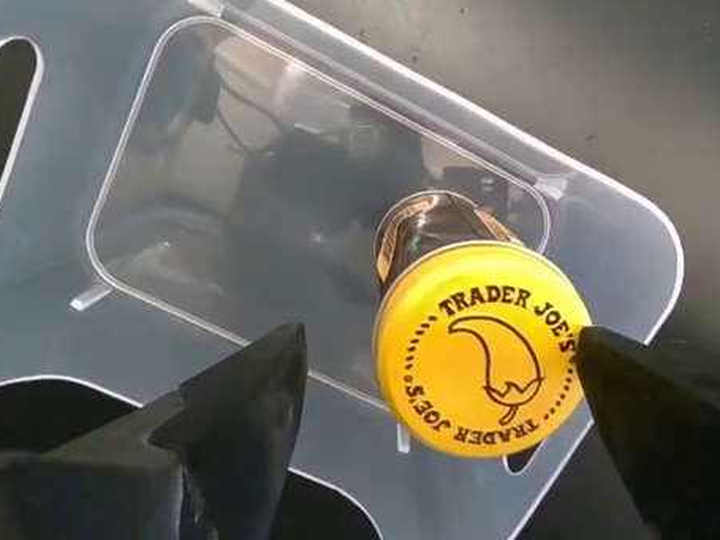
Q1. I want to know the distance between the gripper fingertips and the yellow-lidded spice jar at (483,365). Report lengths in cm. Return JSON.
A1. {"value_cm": 0.8}

